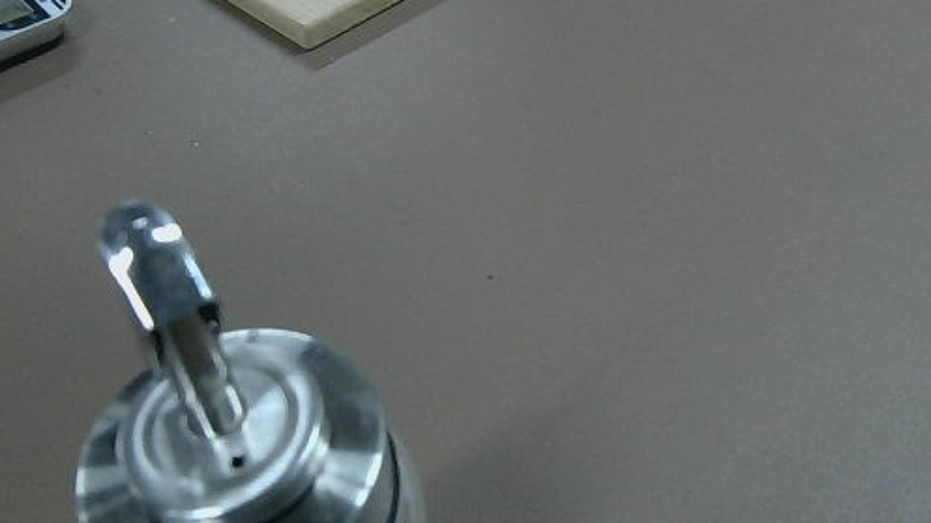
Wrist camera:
Pushed sideways the long way to the frame's border, which border does the silver spout hit, right or left?
1) right
2) left
1

Which half of the picture would contain the silver spout, right or left, after a flip that keeps the left and right edges where they are?
1) right
2) left
2

